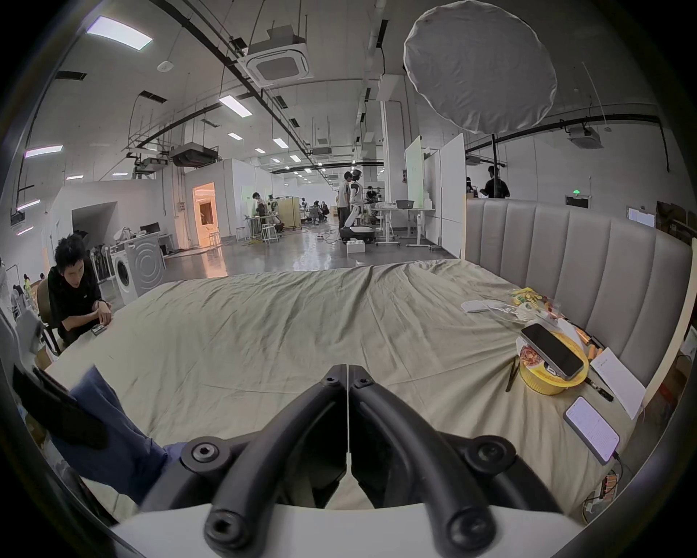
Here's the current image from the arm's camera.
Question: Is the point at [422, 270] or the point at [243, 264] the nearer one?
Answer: point at [422, 270]

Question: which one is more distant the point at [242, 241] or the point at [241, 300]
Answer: point at [242, 241]

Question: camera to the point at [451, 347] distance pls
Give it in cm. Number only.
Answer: 42.2

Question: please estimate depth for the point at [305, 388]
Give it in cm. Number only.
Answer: 35.0

